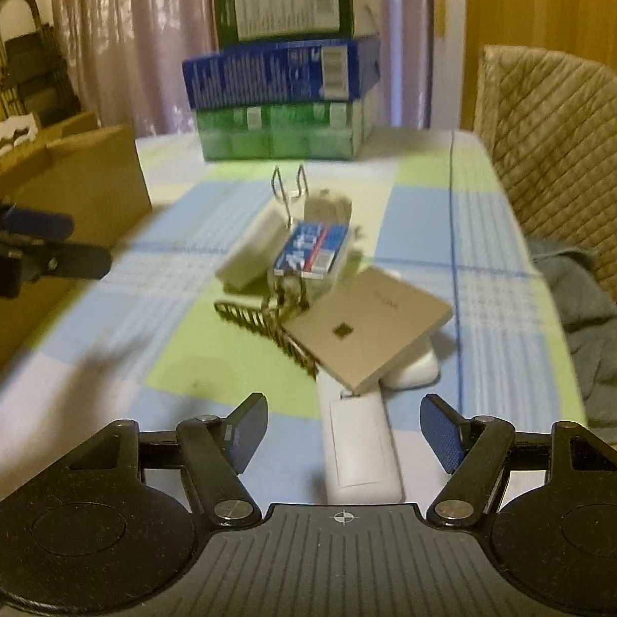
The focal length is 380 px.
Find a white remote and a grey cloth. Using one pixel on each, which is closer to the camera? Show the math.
White remote: at (362, 472), depth ≈ 18.3 cm
Grey cloth: at (589, 313), depth ≈ 56.4 cm
Comparison: 18.3 < 56.4
Closer to the camera: white remote
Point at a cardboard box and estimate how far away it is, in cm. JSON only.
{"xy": [328, 0], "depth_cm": 37.1}
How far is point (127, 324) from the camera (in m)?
0.30
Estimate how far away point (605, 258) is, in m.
0.66
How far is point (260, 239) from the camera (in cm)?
29.4
